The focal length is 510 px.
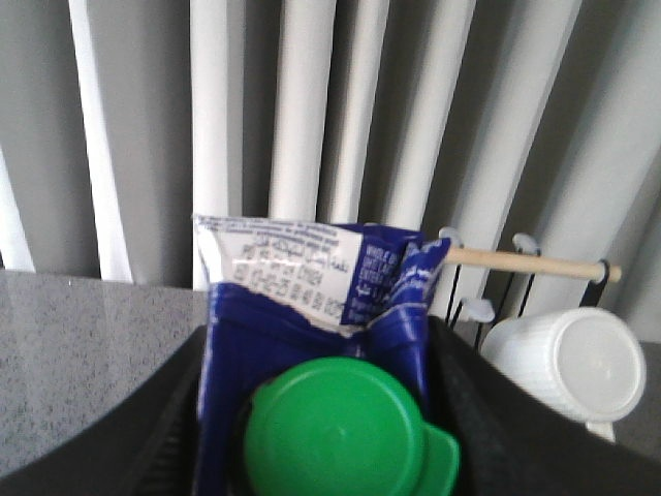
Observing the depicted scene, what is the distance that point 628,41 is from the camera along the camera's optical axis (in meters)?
0.451

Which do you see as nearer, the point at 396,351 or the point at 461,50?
the point at 396,351

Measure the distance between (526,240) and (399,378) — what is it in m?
0.403

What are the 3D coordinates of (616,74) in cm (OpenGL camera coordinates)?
(26.0, 13.7, -46.7)

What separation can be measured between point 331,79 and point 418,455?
44.2 cm

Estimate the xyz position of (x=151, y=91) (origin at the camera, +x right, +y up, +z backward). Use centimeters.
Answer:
(-17.8, 13.2, -50.3)

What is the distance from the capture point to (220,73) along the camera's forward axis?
470mm

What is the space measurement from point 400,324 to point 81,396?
0.453 meters

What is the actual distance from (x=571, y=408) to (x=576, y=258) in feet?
0.822

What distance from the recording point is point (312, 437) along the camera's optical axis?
0.080m

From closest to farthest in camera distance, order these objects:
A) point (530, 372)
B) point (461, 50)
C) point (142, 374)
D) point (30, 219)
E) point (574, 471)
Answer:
1. point (574, 471)
2. point (530, 372)
3. point (461, 50)
4. point (142, 374)
5. point (30, 219)

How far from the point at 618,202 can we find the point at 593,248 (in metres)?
0.059

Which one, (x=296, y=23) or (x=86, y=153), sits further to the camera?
(x=86, y=153)

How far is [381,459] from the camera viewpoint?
0.079 metres

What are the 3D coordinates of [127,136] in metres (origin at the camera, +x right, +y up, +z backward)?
(-0.204, 0.088, -0.509)

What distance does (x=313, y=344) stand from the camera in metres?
0.098

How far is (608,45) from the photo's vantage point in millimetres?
467

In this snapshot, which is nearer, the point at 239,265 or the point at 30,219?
the point at 239,265

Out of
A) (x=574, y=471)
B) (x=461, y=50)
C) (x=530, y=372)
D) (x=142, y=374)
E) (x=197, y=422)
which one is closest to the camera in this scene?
(x=574, y=471)

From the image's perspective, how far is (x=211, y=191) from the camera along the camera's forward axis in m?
0.538

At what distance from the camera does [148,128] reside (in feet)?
1.698

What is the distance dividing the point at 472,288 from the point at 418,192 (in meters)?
0.144

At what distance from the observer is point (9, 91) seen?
1.602ft
